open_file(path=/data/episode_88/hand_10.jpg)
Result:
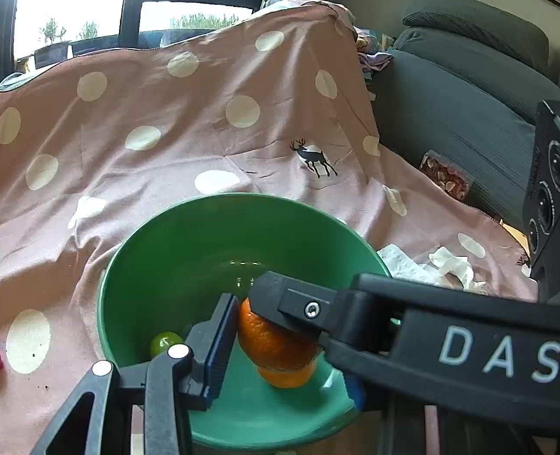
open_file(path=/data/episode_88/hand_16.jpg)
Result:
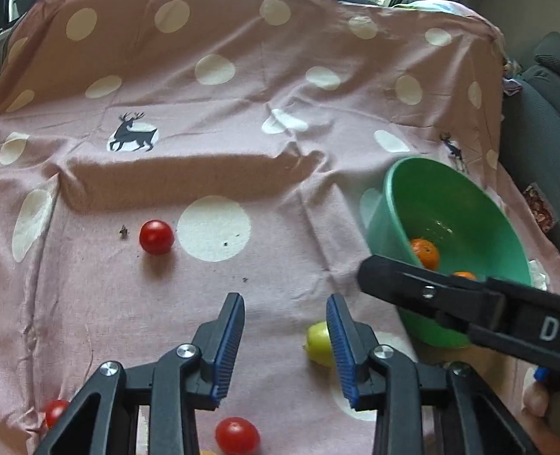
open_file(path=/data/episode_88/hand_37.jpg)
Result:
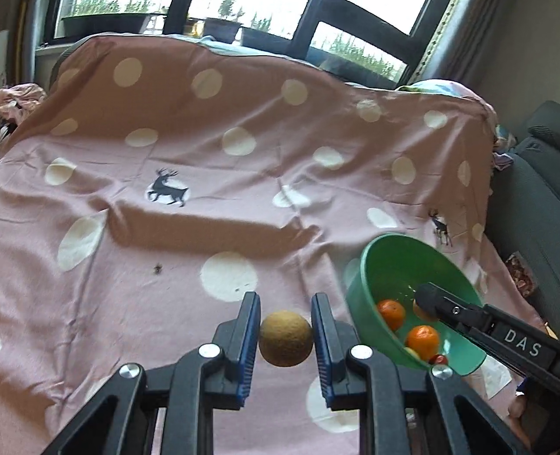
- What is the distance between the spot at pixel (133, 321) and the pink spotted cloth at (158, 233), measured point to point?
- about 11.3 cm
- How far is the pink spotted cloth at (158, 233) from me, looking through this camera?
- about 29.5 cm
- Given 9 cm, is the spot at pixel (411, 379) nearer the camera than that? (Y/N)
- Y
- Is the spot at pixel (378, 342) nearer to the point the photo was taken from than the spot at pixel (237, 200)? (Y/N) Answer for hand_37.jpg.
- Y
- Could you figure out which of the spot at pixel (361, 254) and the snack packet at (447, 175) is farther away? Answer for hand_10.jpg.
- the snack packet at (447, 175)
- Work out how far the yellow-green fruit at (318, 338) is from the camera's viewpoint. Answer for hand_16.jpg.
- about 16.8 cm
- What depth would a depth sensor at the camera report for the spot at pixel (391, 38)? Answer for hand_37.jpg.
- about 103.1 cm
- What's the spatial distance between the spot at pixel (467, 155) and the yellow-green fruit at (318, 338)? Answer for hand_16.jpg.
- about 54.8 cm
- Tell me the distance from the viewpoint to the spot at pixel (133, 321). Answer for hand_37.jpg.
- about 22.0 cm
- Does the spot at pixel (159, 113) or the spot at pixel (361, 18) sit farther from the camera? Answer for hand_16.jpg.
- the spot at pixel (361, 18)
